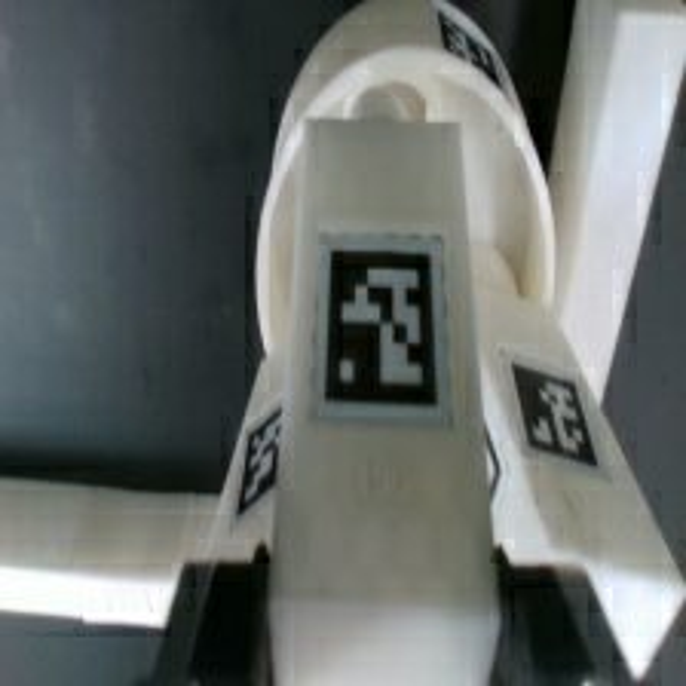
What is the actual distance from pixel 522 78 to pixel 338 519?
0.13 m

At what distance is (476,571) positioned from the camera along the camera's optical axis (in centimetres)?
7.4

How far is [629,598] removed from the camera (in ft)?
0.40

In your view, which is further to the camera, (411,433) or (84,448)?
(84,448)

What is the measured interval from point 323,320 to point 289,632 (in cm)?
3.0

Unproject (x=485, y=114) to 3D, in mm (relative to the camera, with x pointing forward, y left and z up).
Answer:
(166, -47, 43)

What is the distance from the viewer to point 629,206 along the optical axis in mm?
151

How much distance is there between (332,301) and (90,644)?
0.28 meters

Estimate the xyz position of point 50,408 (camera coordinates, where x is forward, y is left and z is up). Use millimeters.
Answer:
(232, 142, -19)

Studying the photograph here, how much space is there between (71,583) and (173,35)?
15.6 cm

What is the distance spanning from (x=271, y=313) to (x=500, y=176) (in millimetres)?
87

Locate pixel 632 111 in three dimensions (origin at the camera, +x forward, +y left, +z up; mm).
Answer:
(141, -82, 37)

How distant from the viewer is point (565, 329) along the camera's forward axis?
0.17m

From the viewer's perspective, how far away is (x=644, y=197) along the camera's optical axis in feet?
0.49

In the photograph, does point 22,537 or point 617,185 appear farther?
point 22,537

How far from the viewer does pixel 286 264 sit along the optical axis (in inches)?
7.15

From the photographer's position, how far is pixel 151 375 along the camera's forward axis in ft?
0.73

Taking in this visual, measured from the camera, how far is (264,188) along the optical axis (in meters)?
0.19

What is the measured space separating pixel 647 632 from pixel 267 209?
0.13 m

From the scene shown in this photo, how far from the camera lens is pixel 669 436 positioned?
0.730ft

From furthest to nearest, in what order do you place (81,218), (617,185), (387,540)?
(81,218) > (617,185) > (387,540)

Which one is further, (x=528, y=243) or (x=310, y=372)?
(x=528, y=243)

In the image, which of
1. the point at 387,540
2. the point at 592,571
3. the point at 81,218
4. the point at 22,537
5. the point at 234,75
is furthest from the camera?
the point at 22,537
